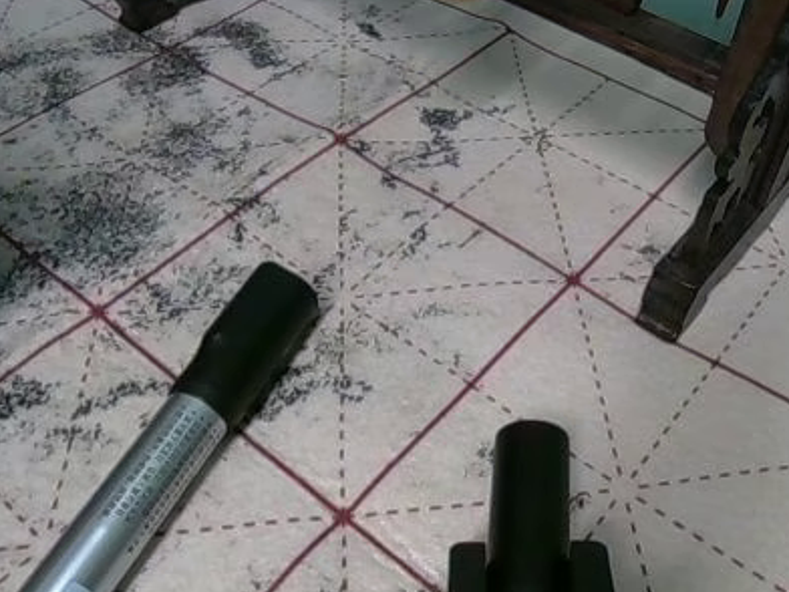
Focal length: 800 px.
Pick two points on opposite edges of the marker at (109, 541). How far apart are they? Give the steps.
True size ≈ 1.6 cm
Endpoints: (77, 517), (135, 560)
Apparent size = sqrt((135 - 77)^2 + (560 - 517)^2) = 72 px
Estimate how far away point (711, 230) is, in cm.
21.4
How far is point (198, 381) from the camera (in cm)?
19.8
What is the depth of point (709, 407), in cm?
21.7
